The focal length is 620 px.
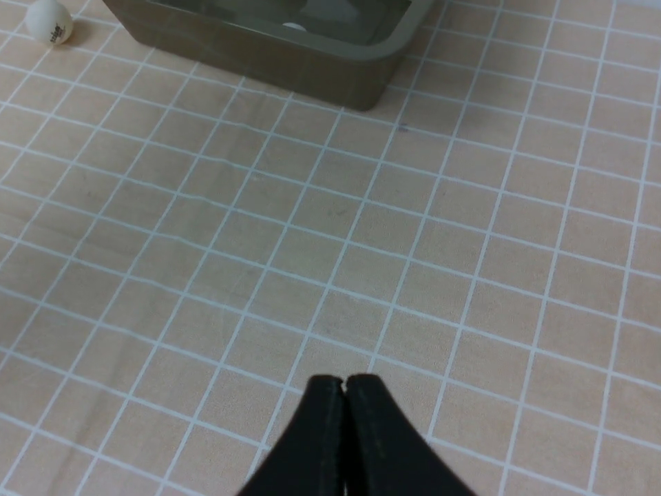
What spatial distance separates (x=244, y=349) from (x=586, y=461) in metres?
0.225

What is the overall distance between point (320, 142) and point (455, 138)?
4.31 inches

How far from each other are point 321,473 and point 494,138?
1.510 feet

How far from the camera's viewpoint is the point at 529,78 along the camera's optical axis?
21.17 inches

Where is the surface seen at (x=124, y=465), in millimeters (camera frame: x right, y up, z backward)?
(-129, -136, -389)

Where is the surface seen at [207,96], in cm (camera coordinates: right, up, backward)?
(-10.8, 13.4, -55.1)

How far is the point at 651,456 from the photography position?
1.225 ft

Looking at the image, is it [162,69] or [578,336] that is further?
[162,69]

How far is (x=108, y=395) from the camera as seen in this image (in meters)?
0.413

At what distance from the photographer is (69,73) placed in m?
0.578

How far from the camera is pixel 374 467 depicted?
0.083 m

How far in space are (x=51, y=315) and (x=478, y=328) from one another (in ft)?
0.987

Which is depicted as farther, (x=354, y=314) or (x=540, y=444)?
(x=354, y=314)

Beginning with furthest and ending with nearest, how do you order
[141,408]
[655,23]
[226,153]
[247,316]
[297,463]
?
[655,23], [226,153], [247,316], [141,408], [297,463]

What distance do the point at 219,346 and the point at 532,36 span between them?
0.386 metres

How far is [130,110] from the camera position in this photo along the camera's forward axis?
0.548m

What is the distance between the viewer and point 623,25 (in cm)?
56.3

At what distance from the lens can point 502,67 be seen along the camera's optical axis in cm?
54.6

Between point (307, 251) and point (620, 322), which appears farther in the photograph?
point (307, 251)

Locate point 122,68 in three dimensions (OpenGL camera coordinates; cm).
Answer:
(-19.1, 16.5, -57.7)

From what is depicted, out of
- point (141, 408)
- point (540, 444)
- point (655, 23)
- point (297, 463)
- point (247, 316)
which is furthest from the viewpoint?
point (655, 23)

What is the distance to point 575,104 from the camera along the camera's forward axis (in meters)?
0.519

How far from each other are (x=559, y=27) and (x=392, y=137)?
19.5 centimetres
